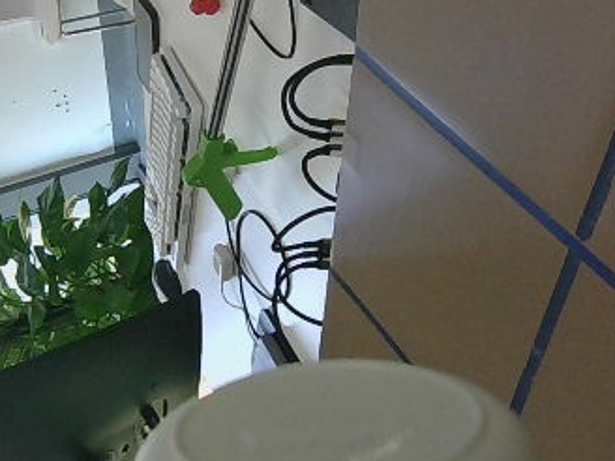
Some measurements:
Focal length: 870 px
The camera depth at point [32, 388] is 0.962 m.
For point [312, 306] versus point [469, 42], closer to the camera is point [469, 42].
The segment joining point [415, 49] and point [139, 332] has a length of 0.552 m.
Ranking point [252, 385] and point [415, 49] by depth, the farther comes out as point [415, 49].
Comparing point [501, 270] with point [139, 332], the object at greater depth is point [139, 332].
The distance from point [32, 388] to point [501, 270] is 0.589 m.
